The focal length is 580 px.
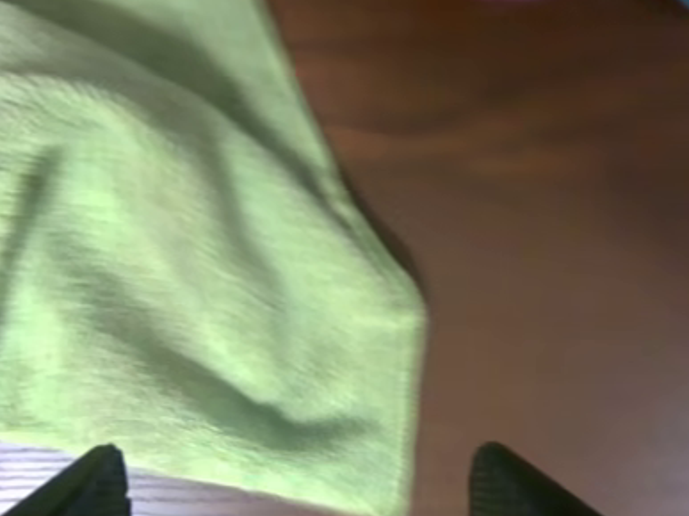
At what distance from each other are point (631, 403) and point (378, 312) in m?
0.12

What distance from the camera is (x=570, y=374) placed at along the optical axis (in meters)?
0.26

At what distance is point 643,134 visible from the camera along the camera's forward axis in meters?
0.26

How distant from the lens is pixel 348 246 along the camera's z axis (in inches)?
9.48

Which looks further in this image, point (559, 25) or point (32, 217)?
point (559, 25)

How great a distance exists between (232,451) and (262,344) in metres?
0.05

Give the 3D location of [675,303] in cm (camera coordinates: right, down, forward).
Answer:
(14.6, 2.1, 26.9)

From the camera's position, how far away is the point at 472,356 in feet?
0.83

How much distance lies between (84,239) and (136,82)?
0.214 ft

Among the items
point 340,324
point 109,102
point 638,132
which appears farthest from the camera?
point 638,132

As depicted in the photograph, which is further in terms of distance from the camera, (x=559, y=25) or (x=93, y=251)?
(x=559, y=25)

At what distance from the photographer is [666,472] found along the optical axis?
0.891 feet

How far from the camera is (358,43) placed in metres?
0.24

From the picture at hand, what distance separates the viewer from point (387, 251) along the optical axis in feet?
0.81

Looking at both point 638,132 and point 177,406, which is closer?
point 177,406

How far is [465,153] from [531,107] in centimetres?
3.5

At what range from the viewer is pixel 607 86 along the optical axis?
0.26 meters

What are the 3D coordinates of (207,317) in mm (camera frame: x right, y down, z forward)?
(-56, 24, 231)

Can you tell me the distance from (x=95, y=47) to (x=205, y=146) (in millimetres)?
57

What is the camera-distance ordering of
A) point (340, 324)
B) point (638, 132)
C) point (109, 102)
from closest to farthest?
1. point (109, 102)
2. point (340, 324)
3. point (638, 132)

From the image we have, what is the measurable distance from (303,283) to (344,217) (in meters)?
0.03

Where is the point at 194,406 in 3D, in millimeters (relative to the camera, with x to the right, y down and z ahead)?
(-62, 62, 233)

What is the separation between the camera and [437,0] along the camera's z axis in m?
0.24
